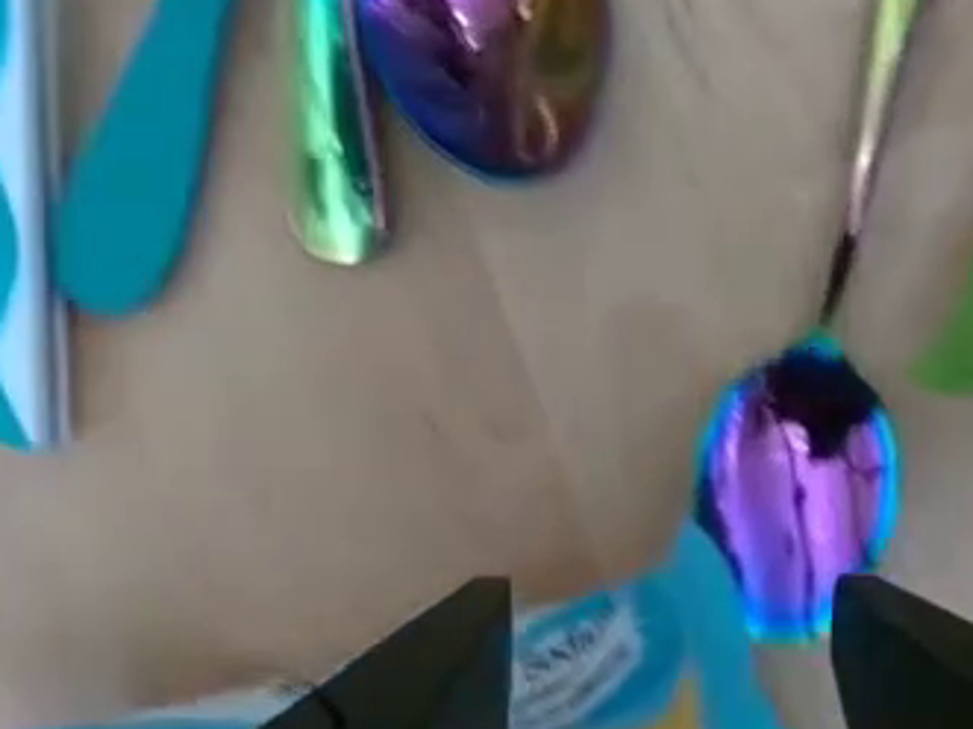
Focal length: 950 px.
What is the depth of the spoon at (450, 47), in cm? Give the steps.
Actual size ~ 3.1 cm
Opposite edges: (363, 47), (607, 47)
Size in the image = 607 - 363 = 244 px
Distance from the camera = focal length * actual size / size in the image = 950 * 3.1 / 244 = 12.1 cm
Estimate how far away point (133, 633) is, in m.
0.17
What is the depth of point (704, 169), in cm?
13.5
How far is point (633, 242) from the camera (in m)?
0.14
